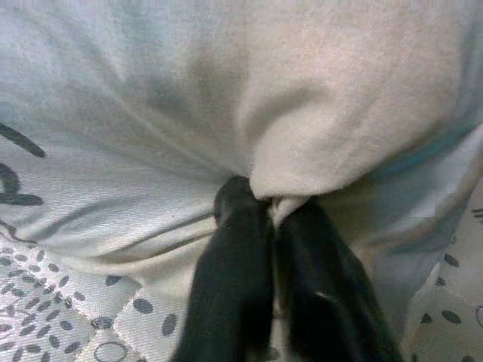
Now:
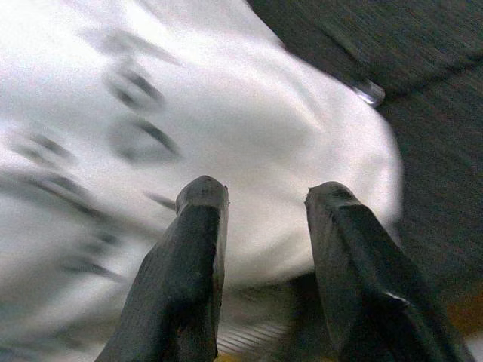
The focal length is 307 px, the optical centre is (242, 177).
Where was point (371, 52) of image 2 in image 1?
out of view
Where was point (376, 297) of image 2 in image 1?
on the gripper
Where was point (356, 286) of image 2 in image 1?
on the gripper
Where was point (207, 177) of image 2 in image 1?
moved
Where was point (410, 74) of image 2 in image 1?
out of view
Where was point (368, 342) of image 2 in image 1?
on the gripper
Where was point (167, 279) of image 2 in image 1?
on the gripper
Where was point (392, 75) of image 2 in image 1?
out of view
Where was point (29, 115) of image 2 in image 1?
out of view
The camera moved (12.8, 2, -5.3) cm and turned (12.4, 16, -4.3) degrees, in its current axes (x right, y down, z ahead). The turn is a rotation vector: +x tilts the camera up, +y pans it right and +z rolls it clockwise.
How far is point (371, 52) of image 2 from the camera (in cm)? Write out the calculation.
Match in image 1: out of view, so can't triangulate
Depth by eye: about 21.2 cm
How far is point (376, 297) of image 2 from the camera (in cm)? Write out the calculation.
Match in image 1: it moves with the camera, so can't triangulate
Depth by eye: about 5.8 cm
